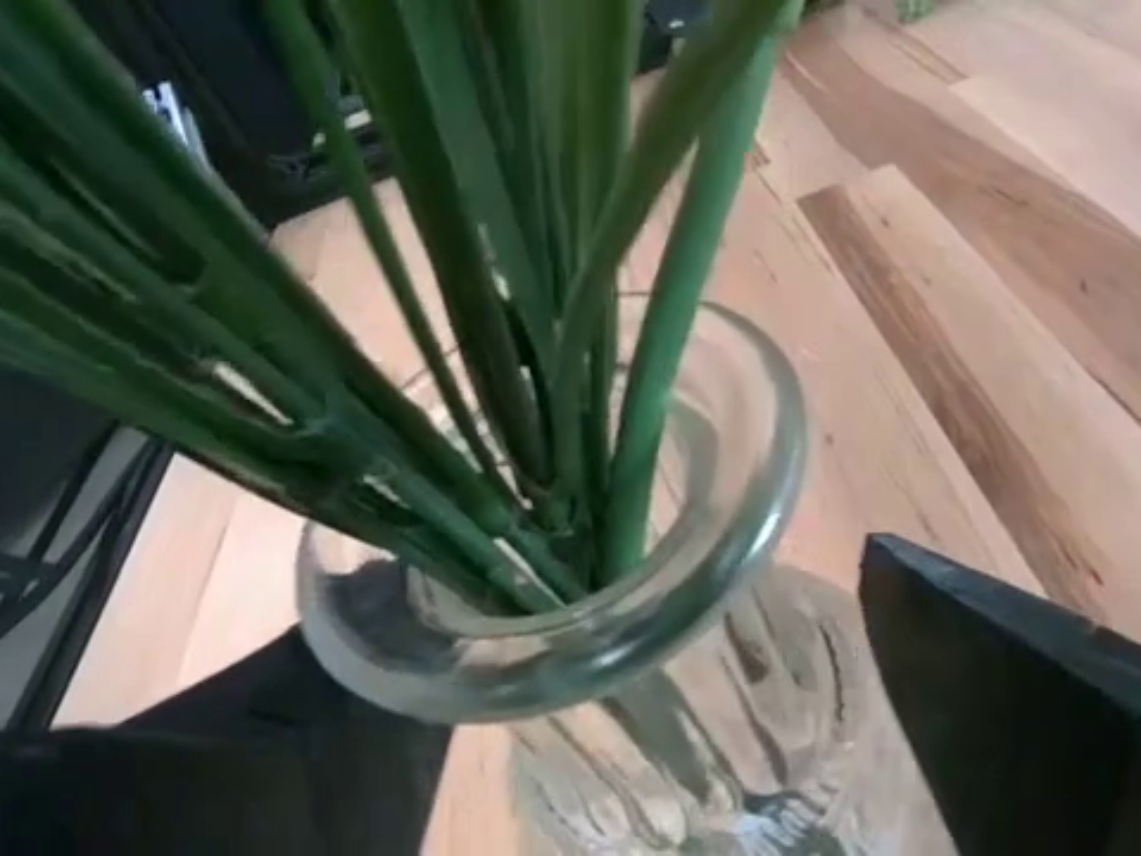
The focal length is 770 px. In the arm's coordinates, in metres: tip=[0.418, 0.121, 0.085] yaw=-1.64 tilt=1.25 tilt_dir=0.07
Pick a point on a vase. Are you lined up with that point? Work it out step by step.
Vase: at (616, 662)
Going straight down, the gripper lands at: (808, 788)
Gap right in the image ≈ -0.003 m
Gap up in the image ≈ -0.027 m, after correcting for the viewing angle (in raw pixels, the point is above the landing spot)
Image right, in the arm's axes = (cos(yaw), sin(yaw)) = (cos(-1.64), sin(-1.64)) = (-0.069, -0.998)
Image up, in the arm's axes = (-sin(yaw), cos(yaw)) = (0.998, -0.069)
Move = gap right × image right + gap up × image up = -0.003 × (-0.069, -0.998) + (-0.027) × (0.998, -0.069) = (-0.027, 0.005) m
Goal = tip + move = (0.418, 0.121) + (-0.027, 0.005) = (0.391, 0.126) m
Distance to move = √((-0.027)² + 0.005²) = 0.027 m
Lined up (within 0.02 m)? 0.027 ≥ 0.02, so no
